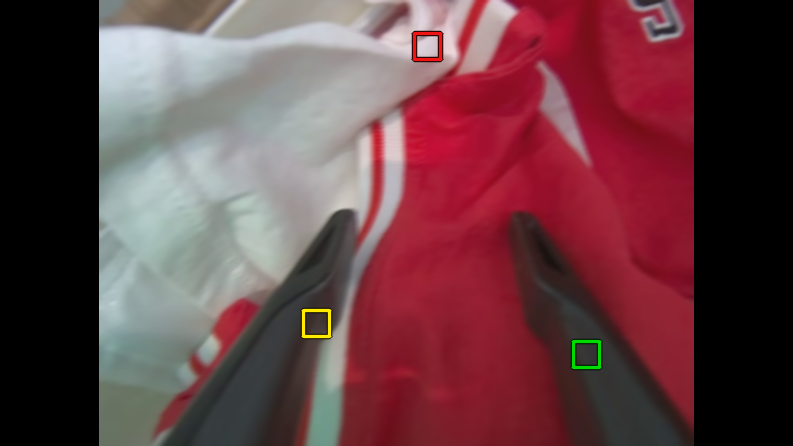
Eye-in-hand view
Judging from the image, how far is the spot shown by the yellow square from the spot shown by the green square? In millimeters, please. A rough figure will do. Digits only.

52

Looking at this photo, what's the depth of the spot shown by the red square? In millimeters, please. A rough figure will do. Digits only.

99

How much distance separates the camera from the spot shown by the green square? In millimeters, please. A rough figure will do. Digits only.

67

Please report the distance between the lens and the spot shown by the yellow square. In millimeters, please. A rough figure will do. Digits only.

82

